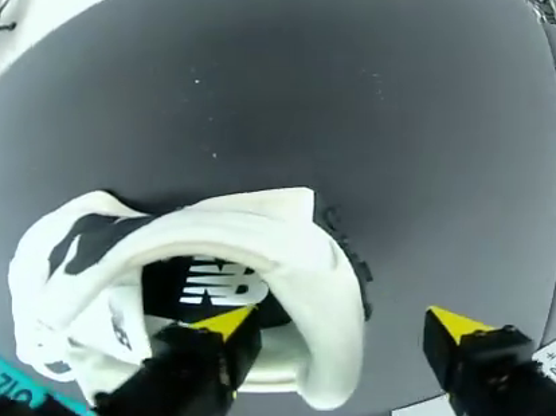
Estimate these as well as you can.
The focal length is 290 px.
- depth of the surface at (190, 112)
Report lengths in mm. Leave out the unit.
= 176
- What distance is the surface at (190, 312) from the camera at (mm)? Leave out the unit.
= 150
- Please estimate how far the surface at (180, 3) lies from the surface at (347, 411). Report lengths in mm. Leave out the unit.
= 370
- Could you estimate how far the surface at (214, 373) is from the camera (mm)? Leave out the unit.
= 69
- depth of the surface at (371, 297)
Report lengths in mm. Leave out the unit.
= 188
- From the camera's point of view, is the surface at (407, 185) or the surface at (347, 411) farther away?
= surface at (347, 411)
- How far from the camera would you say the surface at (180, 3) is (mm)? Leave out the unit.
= 165
